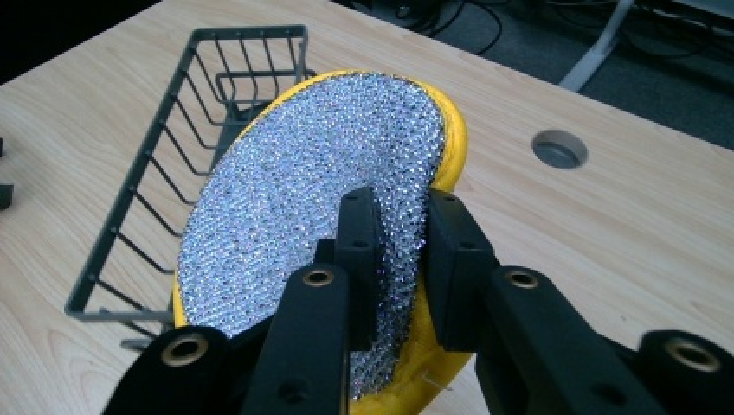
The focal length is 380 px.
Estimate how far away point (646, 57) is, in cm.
144.3
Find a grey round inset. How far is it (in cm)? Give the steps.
Location: (560, 147)
Endpoints: (532, 142), (587, 156)
Apparent size = √((587 - 532)² + (156 - 142)²) = 57 px
True size ≈ 5.1 cm
Distance = focal length · true size / apparent size = 380 · 5.1 / 57 = 34.0 cm
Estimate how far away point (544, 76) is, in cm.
140.5
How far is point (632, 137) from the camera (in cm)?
35.2
